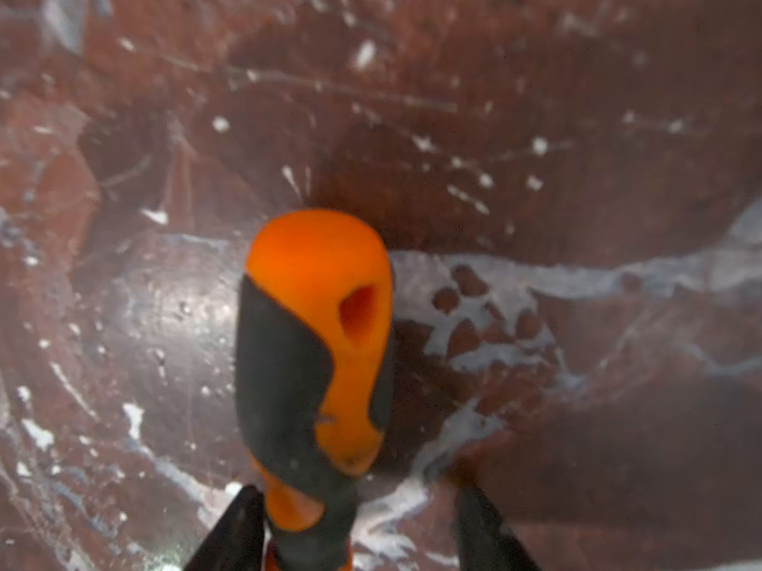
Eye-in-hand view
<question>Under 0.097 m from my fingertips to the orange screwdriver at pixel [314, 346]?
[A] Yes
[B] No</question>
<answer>A</answer>
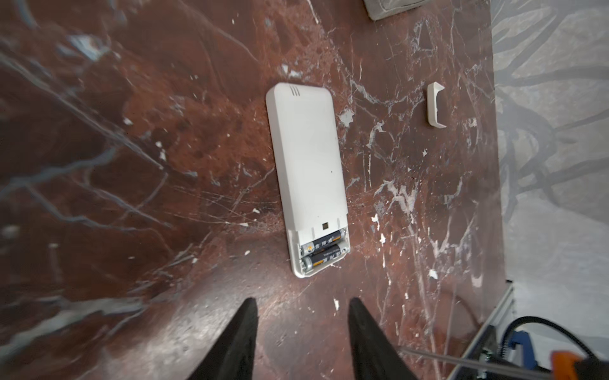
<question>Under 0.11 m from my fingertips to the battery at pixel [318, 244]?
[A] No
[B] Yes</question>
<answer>B</answer>
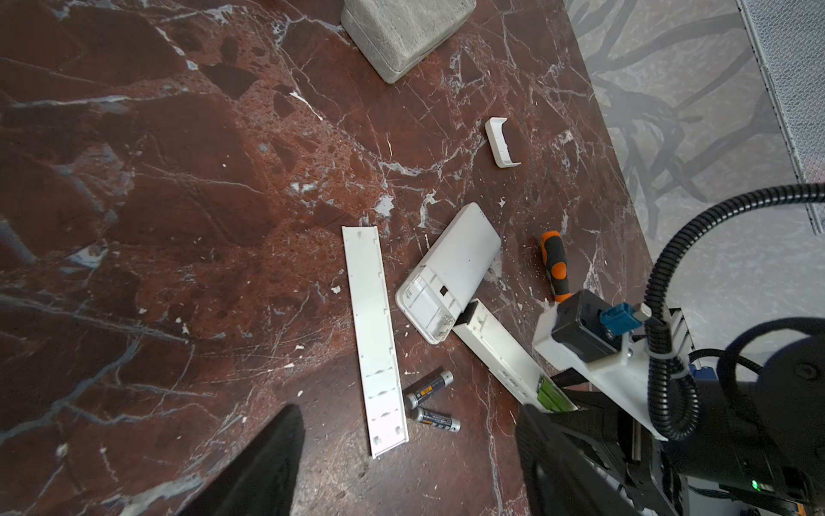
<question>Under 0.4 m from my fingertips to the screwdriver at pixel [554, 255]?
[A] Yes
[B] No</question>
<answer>A</answer>
